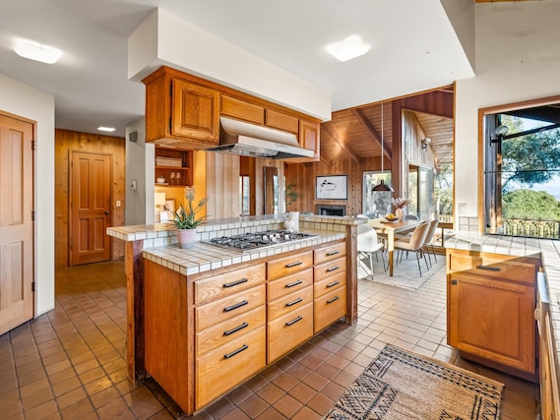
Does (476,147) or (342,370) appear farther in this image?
(476,147)

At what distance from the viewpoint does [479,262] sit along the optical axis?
2.13 m

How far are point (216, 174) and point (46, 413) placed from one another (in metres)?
3.69

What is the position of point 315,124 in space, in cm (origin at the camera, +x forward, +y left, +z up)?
(338, -41, 101)

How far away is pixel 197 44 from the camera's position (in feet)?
6.49

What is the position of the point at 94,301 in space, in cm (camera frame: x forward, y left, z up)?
(337, 222, -110)

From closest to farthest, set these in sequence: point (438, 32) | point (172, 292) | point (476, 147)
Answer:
point (172, 292), point (438, 32), point (476, 147)

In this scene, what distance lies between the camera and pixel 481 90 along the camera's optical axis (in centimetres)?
276

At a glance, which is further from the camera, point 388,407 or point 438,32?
point 438,32

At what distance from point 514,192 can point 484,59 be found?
4.19 ft

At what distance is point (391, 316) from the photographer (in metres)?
3.03

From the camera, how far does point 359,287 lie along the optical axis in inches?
157

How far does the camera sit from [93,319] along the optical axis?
290 centimetres

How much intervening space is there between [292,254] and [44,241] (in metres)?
2.84

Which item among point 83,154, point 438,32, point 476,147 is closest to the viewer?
point 438,32

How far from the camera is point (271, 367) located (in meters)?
2.12

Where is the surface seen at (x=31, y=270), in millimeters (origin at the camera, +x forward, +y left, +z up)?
(2904, 2578, -632)

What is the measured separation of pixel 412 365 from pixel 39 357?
289 cm

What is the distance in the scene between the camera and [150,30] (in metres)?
1.81

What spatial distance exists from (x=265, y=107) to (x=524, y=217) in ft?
8.60

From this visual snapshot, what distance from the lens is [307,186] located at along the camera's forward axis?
10143 millimetres

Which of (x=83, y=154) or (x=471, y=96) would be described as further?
(x=83, y=154)

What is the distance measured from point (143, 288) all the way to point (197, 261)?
1.92 feet
